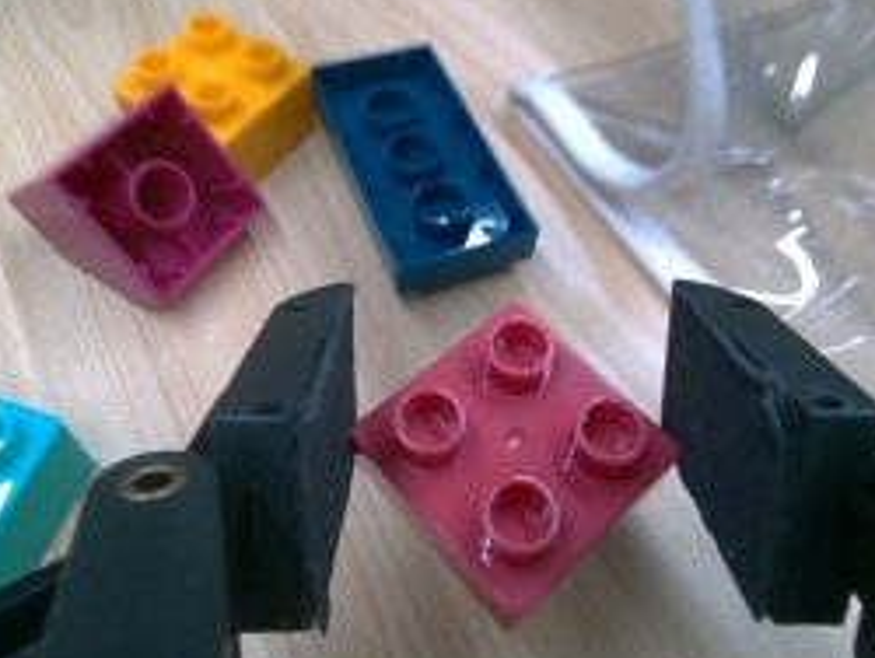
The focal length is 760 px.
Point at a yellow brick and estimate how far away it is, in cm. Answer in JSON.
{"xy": [218, 78], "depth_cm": 16.2}
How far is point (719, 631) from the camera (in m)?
0.129
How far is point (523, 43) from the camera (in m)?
0.214
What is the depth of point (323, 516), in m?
0.079
